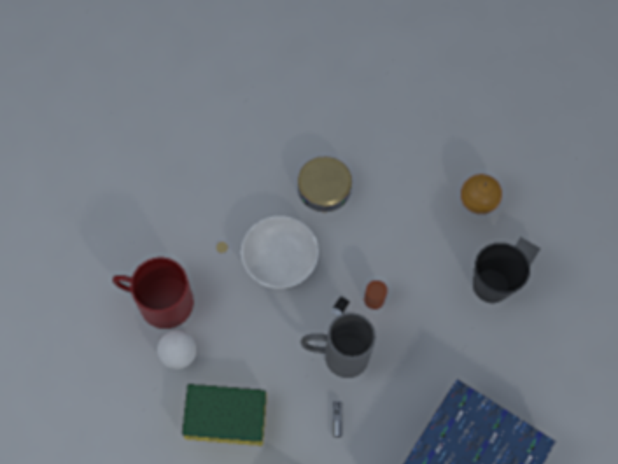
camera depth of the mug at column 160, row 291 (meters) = 1.39
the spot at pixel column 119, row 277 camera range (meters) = 1.32
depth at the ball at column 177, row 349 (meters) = 1.30
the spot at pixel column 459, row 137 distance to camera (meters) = 1.50
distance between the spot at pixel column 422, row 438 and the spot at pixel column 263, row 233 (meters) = 0.39
